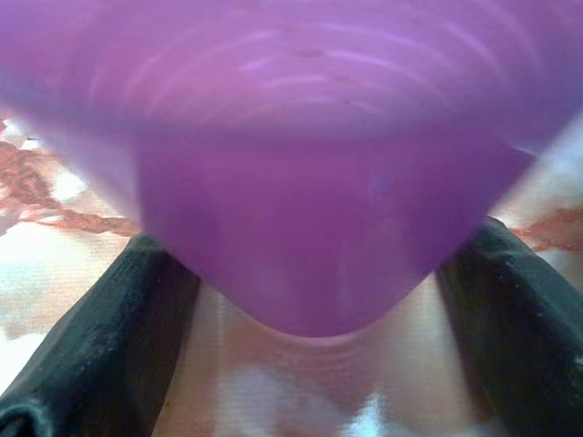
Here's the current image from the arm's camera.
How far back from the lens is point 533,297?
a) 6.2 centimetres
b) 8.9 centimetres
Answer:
a
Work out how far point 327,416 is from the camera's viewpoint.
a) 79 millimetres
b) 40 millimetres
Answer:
a
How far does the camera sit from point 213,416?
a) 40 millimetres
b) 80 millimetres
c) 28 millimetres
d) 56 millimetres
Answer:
b
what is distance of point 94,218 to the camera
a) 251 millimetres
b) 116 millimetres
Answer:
b
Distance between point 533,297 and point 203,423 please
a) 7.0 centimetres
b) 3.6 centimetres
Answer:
a
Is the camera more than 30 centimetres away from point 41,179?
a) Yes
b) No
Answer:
b
